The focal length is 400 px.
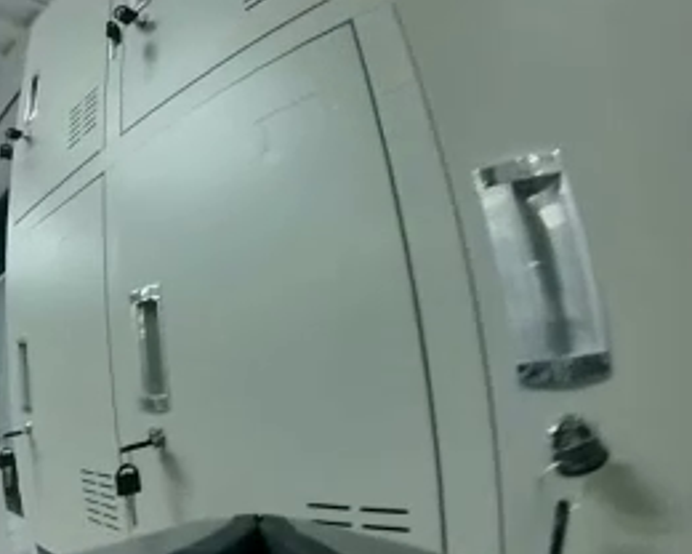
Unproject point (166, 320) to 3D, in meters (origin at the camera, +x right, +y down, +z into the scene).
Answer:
(-0.148, 0.035, 0.308)

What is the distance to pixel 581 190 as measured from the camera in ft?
0.652

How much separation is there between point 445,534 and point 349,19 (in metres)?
0.334

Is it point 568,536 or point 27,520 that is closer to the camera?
point 568,536

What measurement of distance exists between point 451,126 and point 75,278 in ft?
1.303

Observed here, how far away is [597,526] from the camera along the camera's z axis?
6.71 inches

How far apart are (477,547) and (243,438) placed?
16.6cm

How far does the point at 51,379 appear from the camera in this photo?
1.272ft

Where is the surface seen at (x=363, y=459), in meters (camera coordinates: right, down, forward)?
(0.013, 0.107, 0.225)

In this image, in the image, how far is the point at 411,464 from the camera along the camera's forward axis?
0.214m

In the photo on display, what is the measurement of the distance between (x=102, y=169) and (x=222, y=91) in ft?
0.580

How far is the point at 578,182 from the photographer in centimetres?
20.0

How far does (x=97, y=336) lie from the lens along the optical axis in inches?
13.76

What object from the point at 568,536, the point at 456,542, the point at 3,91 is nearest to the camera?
the point at 568,536

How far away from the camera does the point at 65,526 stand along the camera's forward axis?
35.4 centimetres

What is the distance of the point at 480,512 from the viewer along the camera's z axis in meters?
0.195

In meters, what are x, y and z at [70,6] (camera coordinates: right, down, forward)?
(-0.422, -0.464, 0.501)

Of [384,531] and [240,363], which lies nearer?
[384,531]

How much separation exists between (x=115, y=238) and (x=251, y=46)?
0.219 meters

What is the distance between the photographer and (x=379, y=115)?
0.250 meters

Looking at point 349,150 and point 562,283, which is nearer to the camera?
point 562,283

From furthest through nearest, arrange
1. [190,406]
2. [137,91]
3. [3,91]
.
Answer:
[3,91]
[137,91]
[190,406]

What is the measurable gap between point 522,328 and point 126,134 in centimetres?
39.4
